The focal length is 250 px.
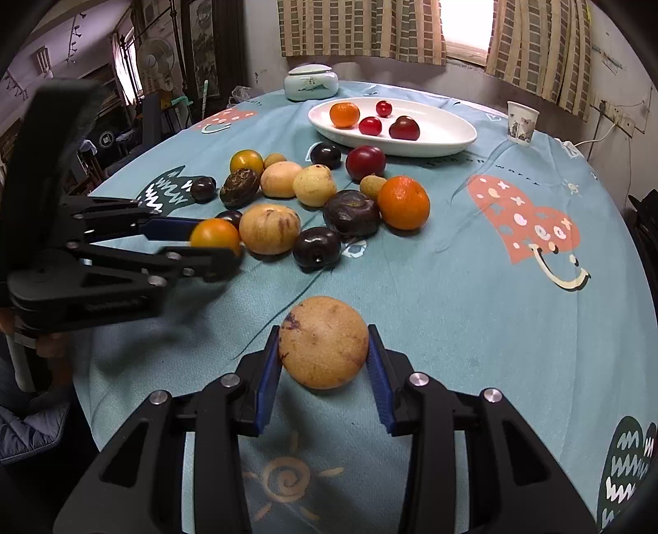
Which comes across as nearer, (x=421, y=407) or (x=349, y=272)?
(x=421, y=407)

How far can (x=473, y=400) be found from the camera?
0.067 m

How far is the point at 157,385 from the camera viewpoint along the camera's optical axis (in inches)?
4.67

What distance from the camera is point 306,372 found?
0.317 ft

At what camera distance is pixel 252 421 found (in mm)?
61

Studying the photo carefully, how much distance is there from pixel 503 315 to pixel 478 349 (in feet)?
0.116

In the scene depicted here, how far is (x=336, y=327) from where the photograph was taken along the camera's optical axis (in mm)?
101

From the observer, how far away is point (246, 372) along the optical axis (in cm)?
8.2

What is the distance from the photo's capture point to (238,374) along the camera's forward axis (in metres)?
0.081

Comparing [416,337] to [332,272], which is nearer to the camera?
[416,337]

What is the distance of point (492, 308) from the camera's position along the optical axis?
5.70 inches

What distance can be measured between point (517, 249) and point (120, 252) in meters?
0.282

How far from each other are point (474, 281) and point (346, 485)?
0.154 m

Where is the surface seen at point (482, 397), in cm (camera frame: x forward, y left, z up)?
(6.2, -5.0, -4.1)

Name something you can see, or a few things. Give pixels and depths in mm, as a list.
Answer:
- tan fruit (324, 341): 98 mm

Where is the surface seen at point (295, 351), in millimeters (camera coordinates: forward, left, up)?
(99, 12, -34)

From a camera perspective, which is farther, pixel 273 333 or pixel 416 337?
pixel 416 337

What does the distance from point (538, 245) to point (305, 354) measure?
0.231 metres
